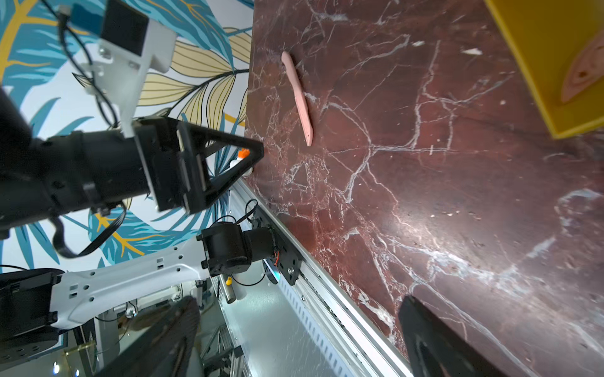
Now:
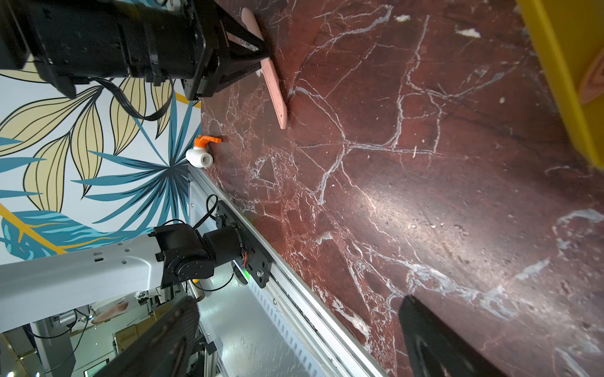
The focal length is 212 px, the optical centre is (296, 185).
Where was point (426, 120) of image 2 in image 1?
[440, 123]
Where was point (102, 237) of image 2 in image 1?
[156, 234]
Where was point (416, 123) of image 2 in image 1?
[432, 126]
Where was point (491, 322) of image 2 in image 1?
[507, 302]
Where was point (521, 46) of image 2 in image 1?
[515, 59]
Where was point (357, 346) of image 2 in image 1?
[382, 338]
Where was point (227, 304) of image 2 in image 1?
[256, 305]
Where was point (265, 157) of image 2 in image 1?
[299, 163]
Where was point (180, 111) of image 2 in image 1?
[227, 128]
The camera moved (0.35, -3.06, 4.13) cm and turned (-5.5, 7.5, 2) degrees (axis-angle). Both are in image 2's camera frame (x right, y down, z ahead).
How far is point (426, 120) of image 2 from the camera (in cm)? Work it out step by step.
In image 1: (440, 123)
Lens distortion: small
Corrected for the turn = (440, 123) rotated by (5.5, -7.5, -2) degrees = (404, 101)
Shift in x = 404 - 426 = -22 px
Pixels from centre = 404 - 296 = 108 px
Depth = (focal length * move right - pixels from centre * move ahead) / shift = (212 * 0.35 - 108 * 4.13) / (-22) = (74.2 - 446.04) / (-22) = -371.84 / (-22) = 16.9 cm
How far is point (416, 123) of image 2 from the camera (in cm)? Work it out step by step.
In image 1: (432, 126)
Lens distortion: small
Corrected for the turn = (432, 126) rotated by (5.5, -7.5, -2) degrees = (397, 104)
Shift in x = 397 - 416 = -19 px
Pixels from centre = 397 - 296 = 101 px
Depth = (focal length * move right - pixels from centre * move ahead) / shift = (212 * 0.35 - 101 * 4.13) / (-19) = (74.2 - 417.13) / (-19) = -342.93 / (-19) = 18.0 cm
